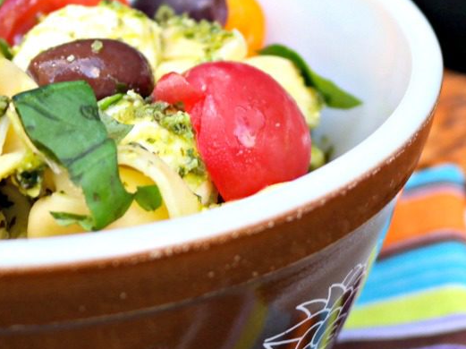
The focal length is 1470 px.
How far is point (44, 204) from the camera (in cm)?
25.3
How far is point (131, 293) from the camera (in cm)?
23.5
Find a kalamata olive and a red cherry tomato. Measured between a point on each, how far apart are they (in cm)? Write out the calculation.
Kalamata olive: at (95, 66), depth ~ 27.8 cm
Red cherry tomato: at (241, 125), depth ~ 27.2 cm
Gap across the image ~ 3.0 cm
Depth gap = 27.8 - 27.2 = 0.6 cm
Total distance = sqrt(gap across the image**2 + depth gap**2) = sqrt(3.0**2 + 0.6**2) = 3.1 cm
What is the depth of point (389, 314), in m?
0.354
